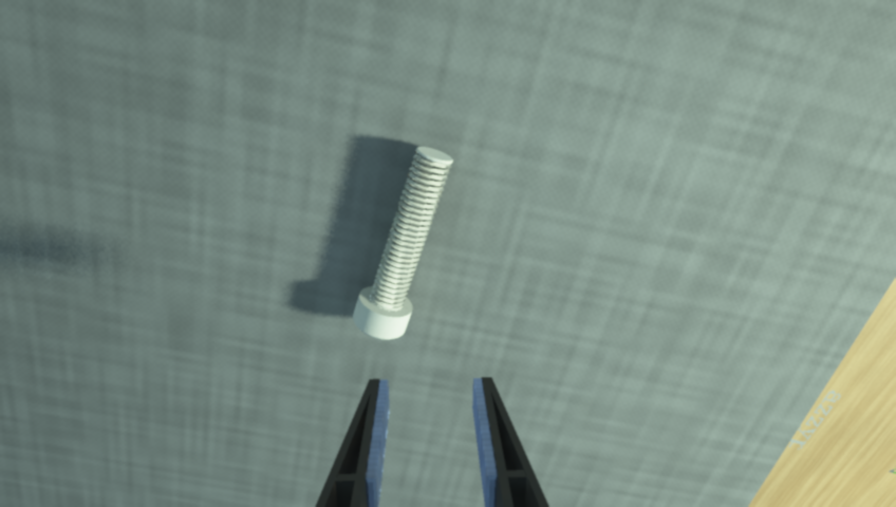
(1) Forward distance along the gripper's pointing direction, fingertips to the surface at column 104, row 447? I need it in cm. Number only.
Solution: 8.0
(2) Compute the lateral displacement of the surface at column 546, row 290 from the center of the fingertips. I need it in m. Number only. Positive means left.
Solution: -0.041
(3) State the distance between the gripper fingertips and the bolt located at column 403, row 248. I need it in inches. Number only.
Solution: 2.2
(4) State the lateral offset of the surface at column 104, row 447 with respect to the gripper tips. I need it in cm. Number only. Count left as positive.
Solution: 13.6
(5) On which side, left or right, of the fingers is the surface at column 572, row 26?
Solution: right
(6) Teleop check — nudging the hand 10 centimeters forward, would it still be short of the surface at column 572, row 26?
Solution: no
